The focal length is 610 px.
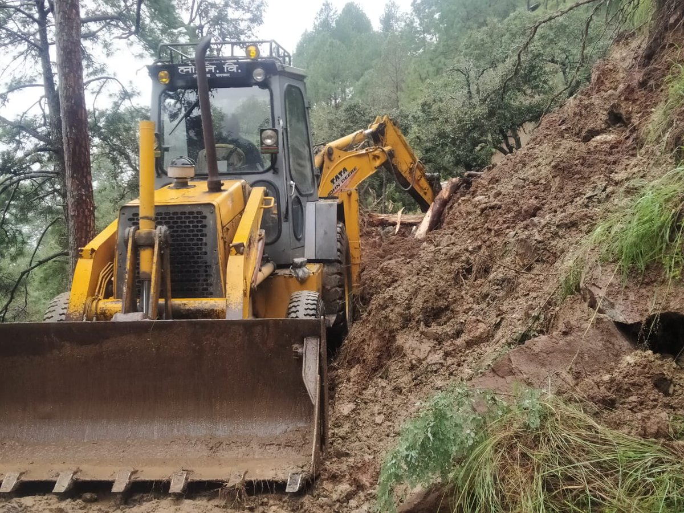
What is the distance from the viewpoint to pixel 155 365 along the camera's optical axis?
393cm

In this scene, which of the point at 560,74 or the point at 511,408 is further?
the point at 560,74

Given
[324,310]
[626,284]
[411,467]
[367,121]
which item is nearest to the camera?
[411,467]

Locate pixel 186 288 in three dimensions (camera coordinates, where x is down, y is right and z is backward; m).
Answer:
(0.24, -1.17, -4.57)

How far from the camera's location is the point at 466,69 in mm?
16859

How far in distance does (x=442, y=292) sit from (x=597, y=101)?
2.68 metres

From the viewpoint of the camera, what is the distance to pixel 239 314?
4.32m

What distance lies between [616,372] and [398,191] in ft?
43.5

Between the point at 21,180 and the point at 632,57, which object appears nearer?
the point at 632,57

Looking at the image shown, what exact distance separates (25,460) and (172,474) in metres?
1.00

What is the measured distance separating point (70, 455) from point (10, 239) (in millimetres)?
10102

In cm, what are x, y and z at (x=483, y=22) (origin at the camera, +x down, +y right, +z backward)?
(-1688, 1018, -4397)

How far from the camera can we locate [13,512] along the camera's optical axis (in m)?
3.27

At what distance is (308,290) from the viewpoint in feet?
18.2

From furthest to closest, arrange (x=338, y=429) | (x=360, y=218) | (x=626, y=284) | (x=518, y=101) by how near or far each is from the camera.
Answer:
(x=518, y=101), (x=360, y=218), (x=338, y=429), (x=626, y=284)

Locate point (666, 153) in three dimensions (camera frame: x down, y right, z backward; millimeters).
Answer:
(-703, 2218, -4164)

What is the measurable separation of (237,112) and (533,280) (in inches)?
124

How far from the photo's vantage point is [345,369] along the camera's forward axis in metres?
5.45

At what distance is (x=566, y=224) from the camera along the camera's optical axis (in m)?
4.64

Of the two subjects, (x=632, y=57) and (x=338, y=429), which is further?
(x=632, y=57)

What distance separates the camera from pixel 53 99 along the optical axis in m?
12.1

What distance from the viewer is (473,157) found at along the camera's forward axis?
15133mm

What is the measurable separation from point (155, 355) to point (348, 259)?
352 cm
